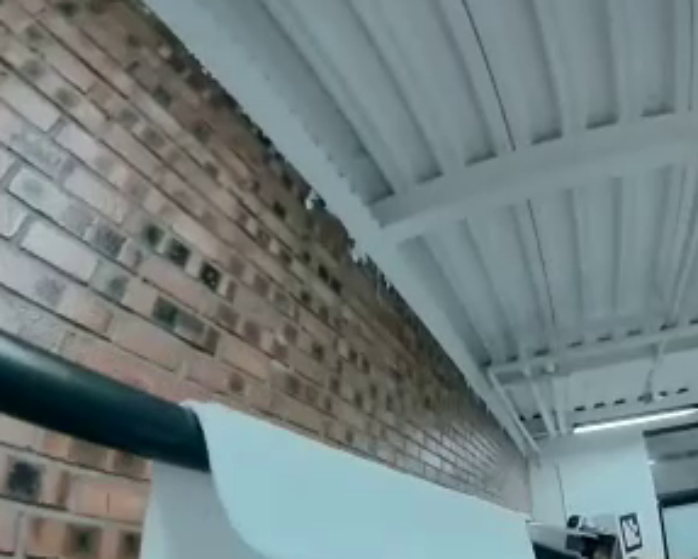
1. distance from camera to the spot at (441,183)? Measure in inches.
62.9 in.
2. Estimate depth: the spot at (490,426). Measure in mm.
2259 mm.
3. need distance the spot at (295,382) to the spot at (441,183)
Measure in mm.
1134 mm.
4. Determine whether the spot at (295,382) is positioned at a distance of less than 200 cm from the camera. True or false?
True.
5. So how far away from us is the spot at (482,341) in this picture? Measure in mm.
2553 mm.
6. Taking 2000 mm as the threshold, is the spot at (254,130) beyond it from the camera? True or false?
False.
